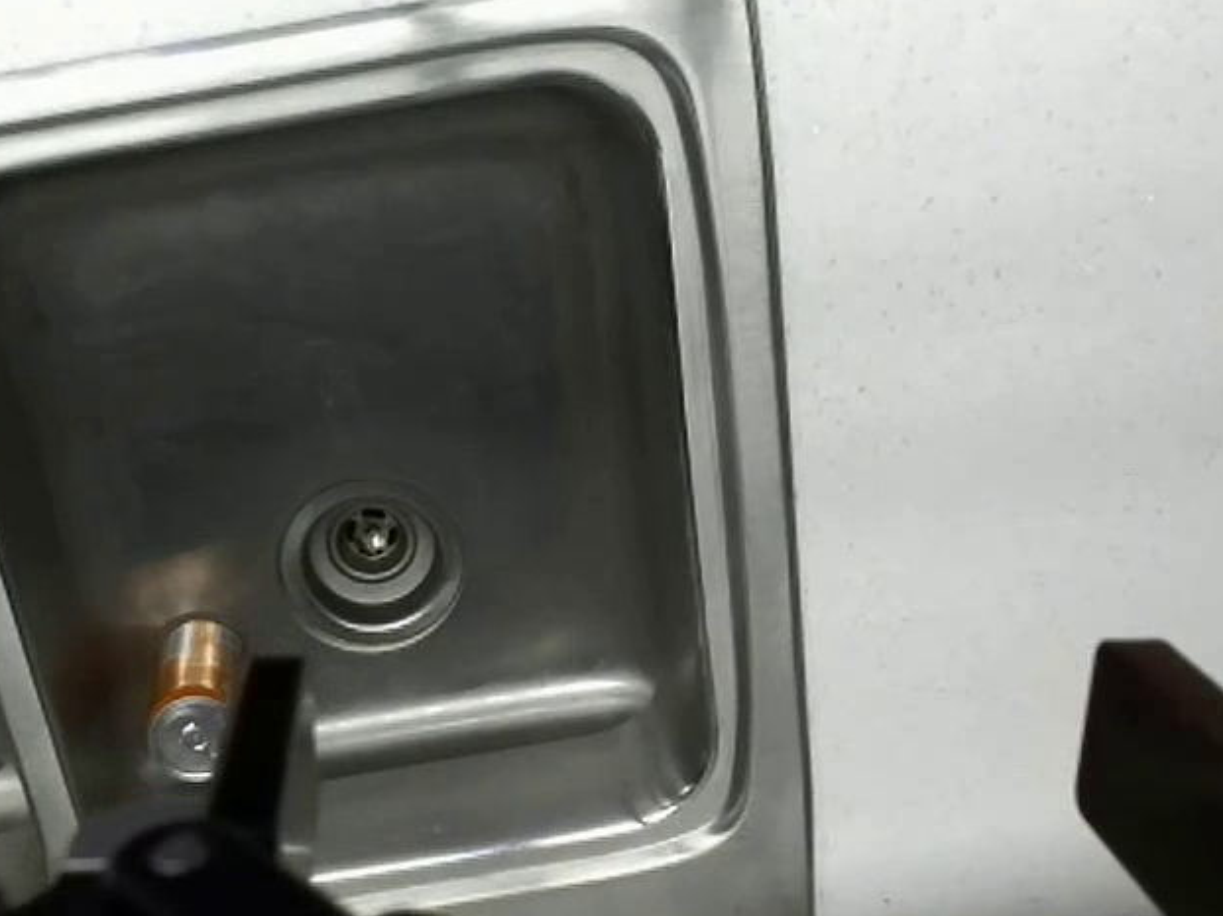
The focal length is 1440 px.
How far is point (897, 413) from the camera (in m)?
0.725
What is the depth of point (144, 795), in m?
0.886
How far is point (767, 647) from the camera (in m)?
0.768
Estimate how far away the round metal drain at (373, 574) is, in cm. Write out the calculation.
Physical size ≈ 10.9 cm
Edges: (332, 490), (408, 643)
Apparent size = sqrt((408 - 332)^2 + (643 - 490)^2) = 171 px
Distance = focal length * physical size / apparent size = 1440 * 10.9 / 171 = 91.8 cm
